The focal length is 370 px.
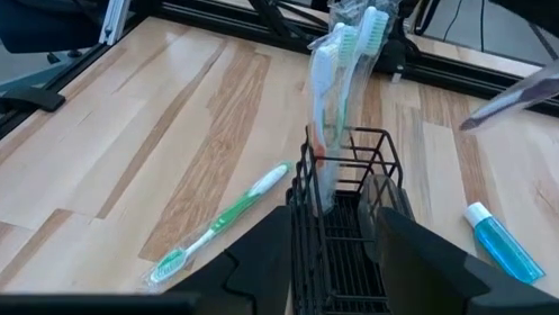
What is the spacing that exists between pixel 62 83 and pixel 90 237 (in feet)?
0.767

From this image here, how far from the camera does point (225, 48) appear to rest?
0.571m

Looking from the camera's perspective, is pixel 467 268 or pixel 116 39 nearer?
pixel 467 268

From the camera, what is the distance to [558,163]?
482 mm

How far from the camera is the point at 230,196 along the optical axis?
37.0cm

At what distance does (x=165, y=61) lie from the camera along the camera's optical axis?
52.5cm

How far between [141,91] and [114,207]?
0.180 m

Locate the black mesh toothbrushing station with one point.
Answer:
[341,249]

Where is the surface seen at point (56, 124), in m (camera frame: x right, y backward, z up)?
(-0.241, -0.408, 0.036)

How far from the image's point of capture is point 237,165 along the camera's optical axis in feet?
1.315

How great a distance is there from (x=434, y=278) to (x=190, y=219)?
0.988 ft

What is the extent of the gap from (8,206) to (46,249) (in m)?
0.062

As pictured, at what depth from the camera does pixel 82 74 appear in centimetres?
47.6

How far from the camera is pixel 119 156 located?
0.387m

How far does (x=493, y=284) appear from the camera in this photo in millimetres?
60

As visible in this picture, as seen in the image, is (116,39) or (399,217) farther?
(116,39)

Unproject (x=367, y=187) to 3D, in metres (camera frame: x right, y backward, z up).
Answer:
(0.082, -0.338, -0.028)

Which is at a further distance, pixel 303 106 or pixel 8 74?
pixel 8 74
